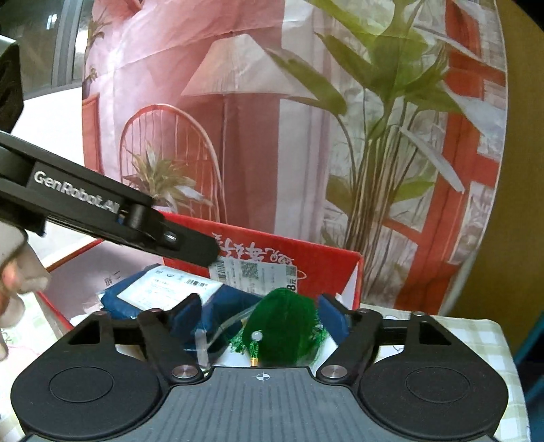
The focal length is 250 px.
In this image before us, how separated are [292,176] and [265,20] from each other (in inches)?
12.26

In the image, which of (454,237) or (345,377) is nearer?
(345,377)

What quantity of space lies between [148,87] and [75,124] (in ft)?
2.142

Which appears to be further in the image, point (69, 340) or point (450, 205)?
point (450, 205)

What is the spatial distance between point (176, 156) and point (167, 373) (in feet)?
1.833

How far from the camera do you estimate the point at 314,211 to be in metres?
0.476

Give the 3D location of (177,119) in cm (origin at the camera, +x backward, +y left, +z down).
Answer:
(-50.0, 18.7, -26.4)

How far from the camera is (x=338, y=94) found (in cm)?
35.8

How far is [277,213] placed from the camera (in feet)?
1.658

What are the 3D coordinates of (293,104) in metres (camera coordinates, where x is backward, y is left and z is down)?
(-0.394, -0.056, -0.230)

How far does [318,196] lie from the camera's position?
45.9 centimetres

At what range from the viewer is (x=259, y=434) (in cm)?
3.7

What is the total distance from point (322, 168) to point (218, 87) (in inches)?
10.15

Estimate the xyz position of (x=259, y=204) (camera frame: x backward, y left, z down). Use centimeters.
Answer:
(-50.8, 0.3, -6.6)

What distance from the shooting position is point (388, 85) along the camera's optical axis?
1.030 feet

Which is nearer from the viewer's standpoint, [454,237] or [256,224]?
[454,237]

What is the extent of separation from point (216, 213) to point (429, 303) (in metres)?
0.491

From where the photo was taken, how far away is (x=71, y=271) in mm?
243

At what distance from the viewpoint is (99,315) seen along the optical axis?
7.9 centimetres

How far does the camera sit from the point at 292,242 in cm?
30.0

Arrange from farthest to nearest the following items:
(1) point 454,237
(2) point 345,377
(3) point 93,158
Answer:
(3) point 93,158 > (1) point 454,237 > (2) point 345,377

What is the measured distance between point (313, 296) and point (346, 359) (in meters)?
0.259

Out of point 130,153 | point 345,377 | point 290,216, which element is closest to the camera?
point 345,377
